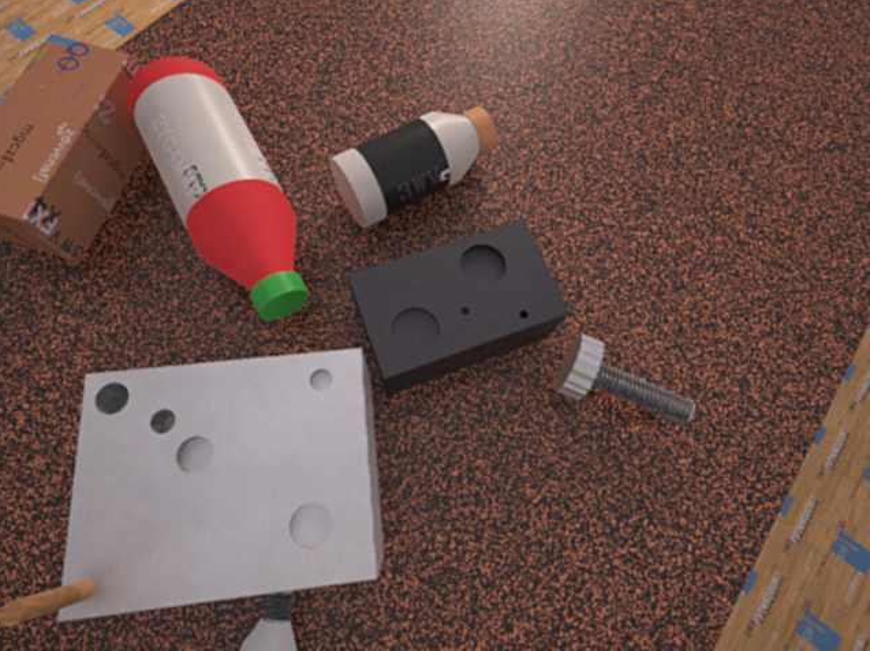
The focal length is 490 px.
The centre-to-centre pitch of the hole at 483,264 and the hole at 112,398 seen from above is 7.5 inches.
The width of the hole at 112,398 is 0.6 inches.
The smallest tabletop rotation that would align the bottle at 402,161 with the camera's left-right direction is 32°.
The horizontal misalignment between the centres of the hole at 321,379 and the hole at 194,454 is 2.4 inches.
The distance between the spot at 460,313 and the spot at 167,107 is 8.3 inches.
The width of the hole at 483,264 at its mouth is 1.0 inches.
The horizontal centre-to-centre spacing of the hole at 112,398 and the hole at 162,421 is 1.0 inches.
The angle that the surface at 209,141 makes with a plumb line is 79°.
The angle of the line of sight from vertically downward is 19°.
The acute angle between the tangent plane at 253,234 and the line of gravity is 61°.
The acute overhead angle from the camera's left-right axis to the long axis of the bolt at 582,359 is 23°.
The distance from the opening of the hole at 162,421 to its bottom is 0.5 inches.
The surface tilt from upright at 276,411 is 90°.
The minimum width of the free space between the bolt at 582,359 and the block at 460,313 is 0.6 inches.
